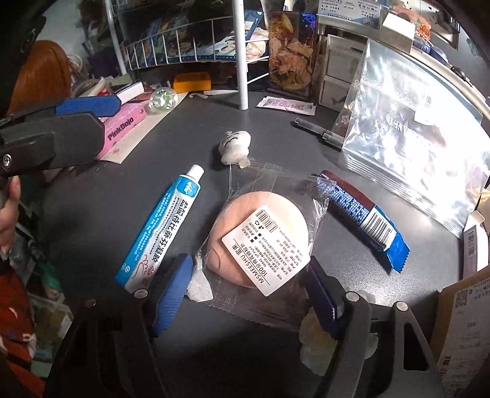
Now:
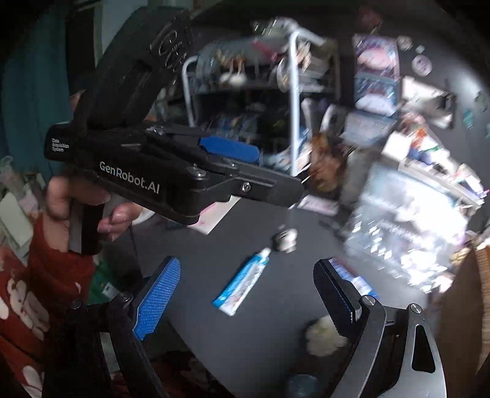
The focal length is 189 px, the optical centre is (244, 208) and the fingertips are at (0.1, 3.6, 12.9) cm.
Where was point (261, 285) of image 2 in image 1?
[186, 233]
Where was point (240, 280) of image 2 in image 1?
[152, 230]
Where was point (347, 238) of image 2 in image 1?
[343, 143]
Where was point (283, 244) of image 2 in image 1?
[229, 153]
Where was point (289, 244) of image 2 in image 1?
[240, 151]
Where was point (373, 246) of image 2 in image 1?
[385, 156]
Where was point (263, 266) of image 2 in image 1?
[192, 199]
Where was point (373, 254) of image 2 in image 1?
[387, 168]
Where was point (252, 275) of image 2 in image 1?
[173, 218]
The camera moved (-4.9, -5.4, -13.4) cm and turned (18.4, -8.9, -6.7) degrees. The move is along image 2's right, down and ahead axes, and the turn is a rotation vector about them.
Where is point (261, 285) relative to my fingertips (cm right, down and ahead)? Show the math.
In image 1: (186, 233)
Lens distortion: small
With the camera's turn undone = (186, 233) rotated by (-18.4, 8.9, 6.7) degrees = (207, 292)
Disparity in x = 207 - 261 = -54 px
Pixels from centre = 207 - 244 = -37 px
Depth = (focal length * move right - pixels from centre * move ahead) / disparity = (189 * (-4.9) - (-37) * (-13.4)) / (-54) = (-926.1 - 495.8) / (-54) = -1421.9 / (-54) = 26.3 cm
Right of the camera: about 2.5 cm
Down from the camera: about 11.3 cm
Offset = (right, down, depth) - fingertips = (2.5, 11.3, 26.3) - (0.1, 3.6, 12.9) = (2.4, 7.7, 13.4) cm
Would closing now pinch that exact spot? no
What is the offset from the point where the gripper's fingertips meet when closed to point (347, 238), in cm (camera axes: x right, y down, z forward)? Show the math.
In image 1: (343, 143)
Lens distortion: too large to triangulate
Estimated depth: about 29.4 cm
Right of the camera: about 18.1 cm
Down from the camera: about 5.3 cm
Offset = (right, down, depth) - fingertips = (18.1, 5.3, 29.4) - (0.1, 3.6, 12.9) = (18.0, 1.7, 16.5) cm
Would closing now pinch that exact spot? no
